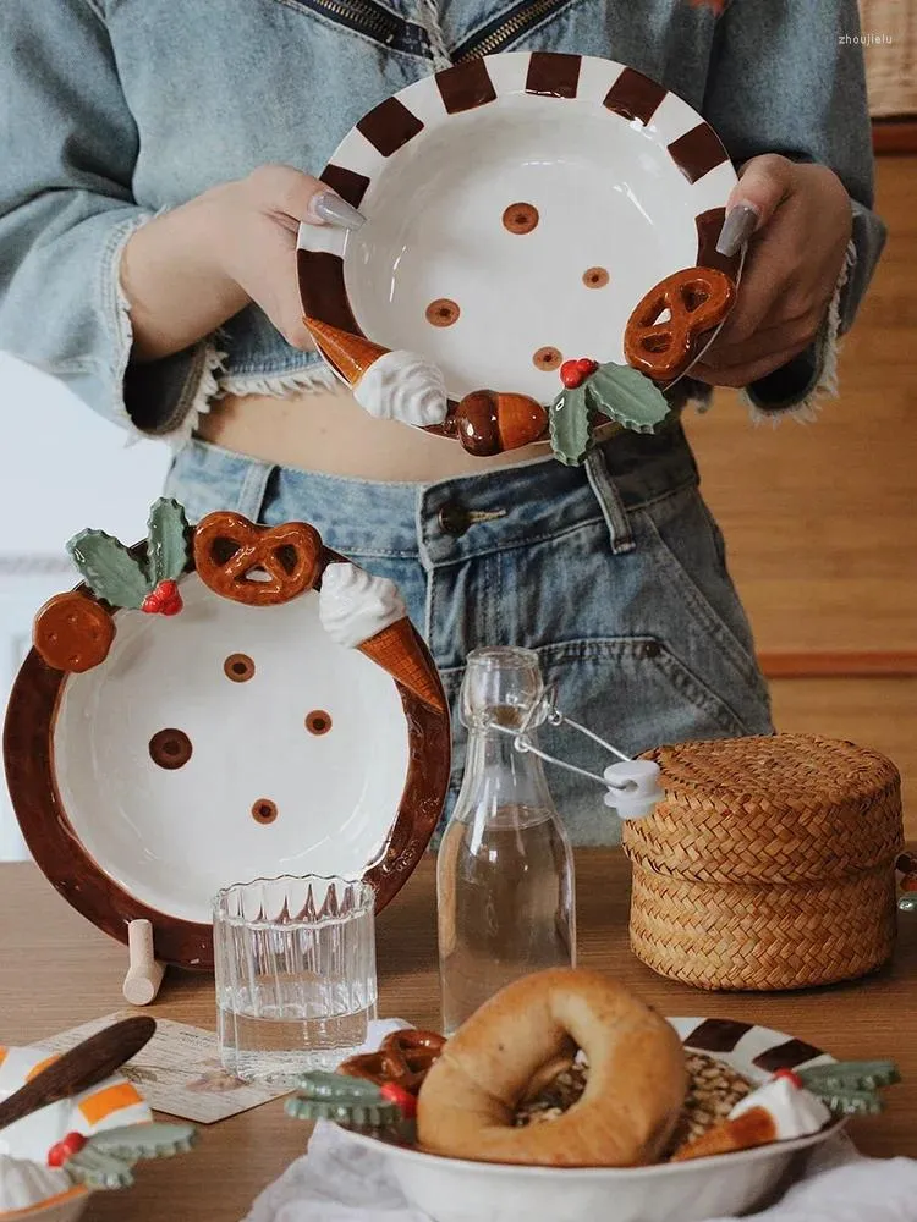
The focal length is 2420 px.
would the glass bottle near (503, 846) be more than 10 centimeters across
no

Give your best guess for how wide the woven rattan basket near (768, 864) is. Answer in centimetres. Just the number.
14.7

Estimate the distance from the camera to the ceramic snowman plate near (515, 216). Answer in centimetres. Just the number.
136.3

For my lab report, what is the width of the bagel near (537, 1042)? Answer in centimetres. Just the number.
10.8

Hey, how wide's the ceramic snowman plate near (515, 216)? Answer in centimetres. Just the number.
24.7

Straight-line distance, the basket lid near (770, 810) to the woven rattan basket near (768, 864)? Answer in centimetres. Just the number.
2.6

Please compute the straight-line distance between the ceramic snowman plate near (515, 216) and the paper card on table near (180, 1072). Answer in centimetres. Just the number.
51.6

Ranking the paper card on table near (180, 1072) and the bagel near (537, 1042) by distance from the camera, which comes out farther?
paper card on table

